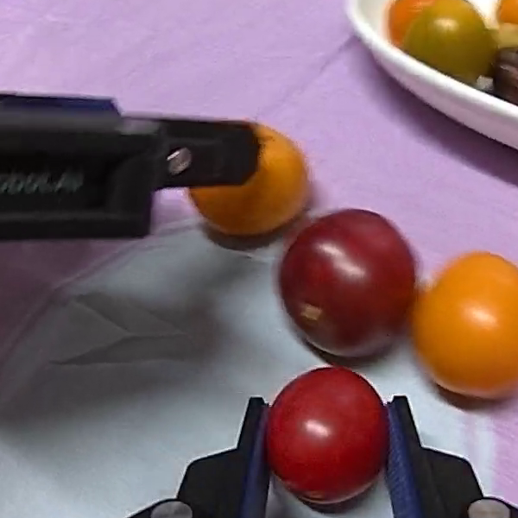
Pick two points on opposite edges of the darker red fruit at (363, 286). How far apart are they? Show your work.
Actual span ≈ 3.7 cm
Edge pixels: (280, 264), (415, 301)
Span in pixels = √((415 − 280)² + (301 − 264)²) = 140 px
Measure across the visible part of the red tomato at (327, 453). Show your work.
Actual span ≈ 3.0 cm
Edge pixels: (321, 367), (332, 505)
Span in pixels = √((332 − 321)² + (505 − 367)²) = 138 px
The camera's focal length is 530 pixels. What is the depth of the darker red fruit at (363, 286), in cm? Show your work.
Distance from the camera = focal length × actual span ÷ span in pixels = 530 × 3.7 ÷ 140 = 14.0 cm
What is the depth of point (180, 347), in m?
0.154
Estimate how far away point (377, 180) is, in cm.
19.7
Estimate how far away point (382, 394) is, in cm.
14.2
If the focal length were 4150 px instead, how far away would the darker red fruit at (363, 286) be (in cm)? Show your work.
Distance from the camera = focal length × actual span ÷ span in pixels = 4150 × 3.7 ÷ 140 = 109.7 cm
